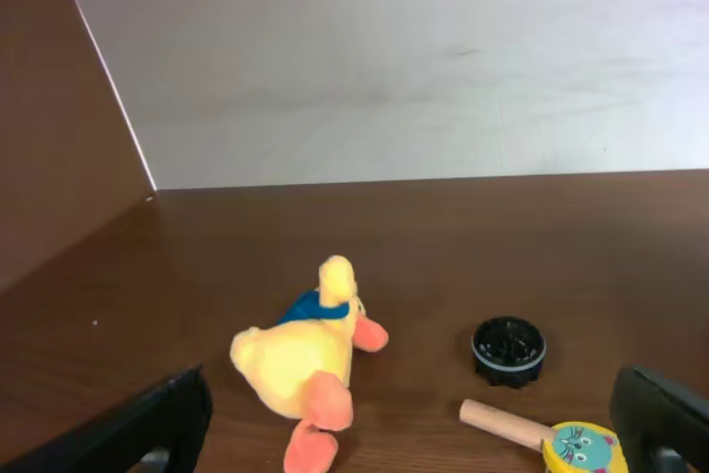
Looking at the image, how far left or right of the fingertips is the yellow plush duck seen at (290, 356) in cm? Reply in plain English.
7.7 centimetres left to line up with the yellow plush duck seen at (290, 356).

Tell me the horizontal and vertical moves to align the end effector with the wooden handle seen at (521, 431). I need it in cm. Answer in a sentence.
Shift it 6.5 centimetres right and 14.4 centimetres down.

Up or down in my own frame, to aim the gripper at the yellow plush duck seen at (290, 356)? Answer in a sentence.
In the end effector's frame, pointing straight at the yellow plush duck seen at (290, 356) requires the gripper to move down.

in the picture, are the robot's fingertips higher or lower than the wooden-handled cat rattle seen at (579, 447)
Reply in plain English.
In the picture, the robot's fingertips appear higher than the wooden-handled cat rattle seen at (579, 447).

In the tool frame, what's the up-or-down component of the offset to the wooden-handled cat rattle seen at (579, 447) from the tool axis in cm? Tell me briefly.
Target offset 13.8 centimetres down.

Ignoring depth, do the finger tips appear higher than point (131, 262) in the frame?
No.

